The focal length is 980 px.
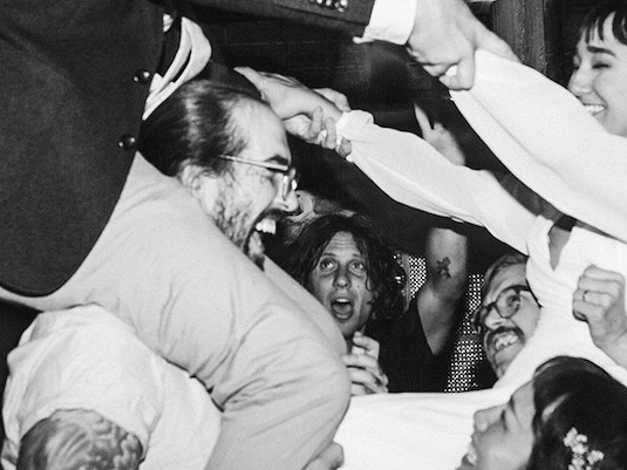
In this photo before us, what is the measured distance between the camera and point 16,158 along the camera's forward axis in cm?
152

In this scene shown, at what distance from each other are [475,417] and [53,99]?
107 cm

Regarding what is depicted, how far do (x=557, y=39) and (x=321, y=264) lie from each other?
1.32 metres

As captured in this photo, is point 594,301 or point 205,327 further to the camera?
point 594,301

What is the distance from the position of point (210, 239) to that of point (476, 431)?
0.75 m

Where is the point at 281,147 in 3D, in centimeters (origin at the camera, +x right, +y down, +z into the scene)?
(-6, -17, 190)

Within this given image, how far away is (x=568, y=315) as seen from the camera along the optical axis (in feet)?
7.10

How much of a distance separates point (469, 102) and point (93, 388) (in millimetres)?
811

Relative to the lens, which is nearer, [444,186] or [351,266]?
[444,186]

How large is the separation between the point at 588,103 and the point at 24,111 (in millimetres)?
1358

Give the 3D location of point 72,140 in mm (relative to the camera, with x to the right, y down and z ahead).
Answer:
(-373, -148, 1536)

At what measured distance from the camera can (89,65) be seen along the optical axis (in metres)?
1.56

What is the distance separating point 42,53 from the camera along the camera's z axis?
1.52m

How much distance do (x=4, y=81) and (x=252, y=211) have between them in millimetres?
552

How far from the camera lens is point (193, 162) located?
188 centimetres

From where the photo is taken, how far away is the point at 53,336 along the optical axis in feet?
5.54

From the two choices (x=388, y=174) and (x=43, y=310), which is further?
(x=388, y=174)

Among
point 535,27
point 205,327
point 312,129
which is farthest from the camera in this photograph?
point 535,27

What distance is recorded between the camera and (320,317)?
2045 millimetres

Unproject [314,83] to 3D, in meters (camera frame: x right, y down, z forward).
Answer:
(0.01, -1.32, 8.53)

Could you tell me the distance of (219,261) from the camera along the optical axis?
5.21 feet

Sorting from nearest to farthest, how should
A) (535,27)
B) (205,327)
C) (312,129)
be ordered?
(205,327) < (312,129) < (535,27)

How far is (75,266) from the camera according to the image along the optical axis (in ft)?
5.13
